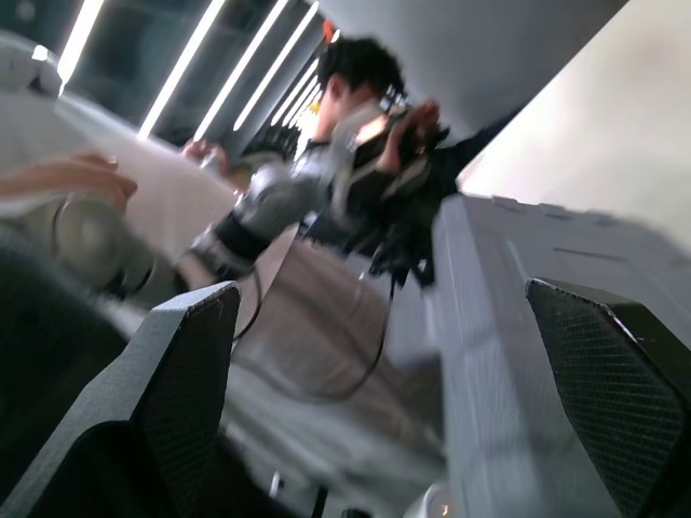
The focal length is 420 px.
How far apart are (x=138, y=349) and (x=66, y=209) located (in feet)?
0.95

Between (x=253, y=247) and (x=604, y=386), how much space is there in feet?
1.36

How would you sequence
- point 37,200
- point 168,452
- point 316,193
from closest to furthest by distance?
1. point 168,452
2. point 37,200
3. point 316,193

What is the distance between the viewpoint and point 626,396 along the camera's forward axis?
0.224 feet

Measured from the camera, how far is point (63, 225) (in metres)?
0.30

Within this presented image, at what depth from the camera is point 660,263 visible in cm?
23.7

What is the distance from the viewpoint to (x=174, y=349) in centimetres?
6.6

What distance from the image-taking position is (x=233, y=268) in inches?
17.94

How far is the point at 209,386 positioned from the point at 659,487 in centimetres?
7.6

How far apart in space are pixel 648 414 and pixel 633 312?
0.68 inches

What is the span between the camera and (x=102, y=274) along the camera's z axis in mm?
321

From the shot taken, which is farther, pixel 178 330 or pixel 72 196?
pixel 72 196

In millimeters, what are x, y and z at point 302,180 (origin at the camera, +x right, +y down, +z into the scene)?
(-40, -71, 380)

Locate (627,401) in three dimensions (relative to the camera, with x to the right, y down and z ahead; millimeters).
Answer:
(46, 23, 68)

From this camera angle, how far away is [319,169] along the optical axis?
363mm

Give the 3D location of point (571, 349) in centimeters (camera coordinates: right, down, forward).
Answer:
(4.5, 1.8, 8.4)

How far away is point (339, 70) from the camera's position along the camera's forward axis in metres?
0.62

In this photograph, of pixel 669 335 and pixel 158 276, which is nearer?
pixel 669 335

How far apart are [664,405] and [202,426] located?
2.94 inches

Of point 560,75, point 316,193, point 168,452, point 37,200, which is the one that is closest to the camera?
point 168,452

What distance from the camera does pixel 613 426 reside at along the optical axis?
0.237 ft

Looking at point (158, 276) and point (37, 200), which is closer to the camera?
point (37, 200)

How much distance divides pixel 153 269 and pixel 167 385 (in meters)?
0.34
